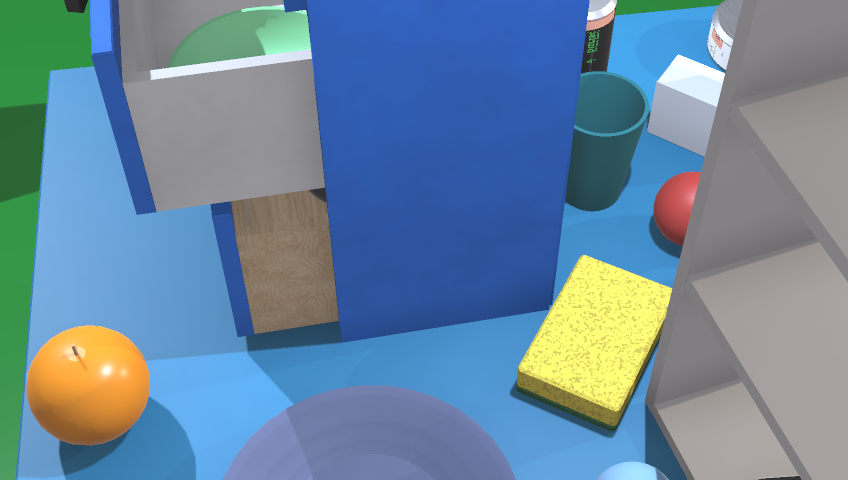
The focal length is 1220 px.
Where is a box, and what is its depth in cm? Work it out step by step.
Location: (686, 104)
Edge pixels: (674, 143), (694, 61)
Size in pixels = sqrt((694 - 674)**2 + (143 - 61)**2) = 84 px
Actual size ~ 6.7 cm
Depth = focal length * actual size / size in pixels = 1220 * 6.7 / 84 = 97.3 cm
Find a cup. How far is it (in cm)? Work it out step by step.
Location: (603, 151)
Edge pixels: (600, 209), (616, 74)
Size in pixels = sqrt((616 - 600)**2 + (209 - 74)**2) = 136 px
Actual size ~ 10.5 cm
Depth = focal length * actual size / size in pixels = 1220 * 10.5 / 136 = 94.2 cm
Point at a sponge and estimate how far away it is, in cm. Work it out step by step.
Location: (595, 342)
Edge pixels: (546, 316), (646, 365)
Size in pixels = sqrt((646 - 546)**2 + (365 - 316)**2) = 111 px
Actual size ~ 7.6 cm
Depth = focal length * actual size / size in pixels = 1220 * 7.6 / 111 = 83.5 cm
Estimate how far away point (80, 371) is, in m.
0.777
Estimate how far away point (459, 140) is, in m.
0.740
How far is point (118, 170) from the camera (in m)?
0.986
